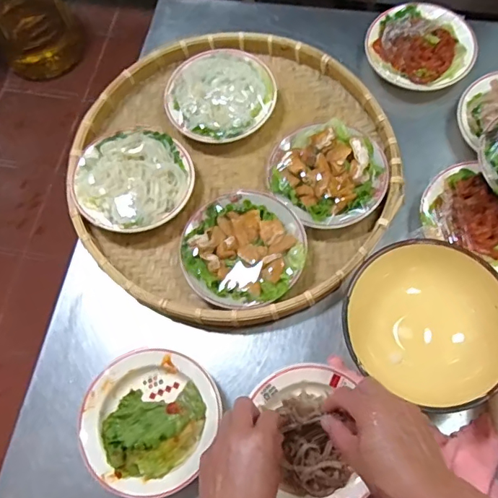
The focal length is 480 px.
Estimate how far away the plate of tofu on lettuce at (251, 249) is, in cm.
60.3
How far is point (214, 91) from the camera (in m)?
0.659
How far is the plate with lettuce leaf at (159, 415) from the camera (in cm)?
54.1
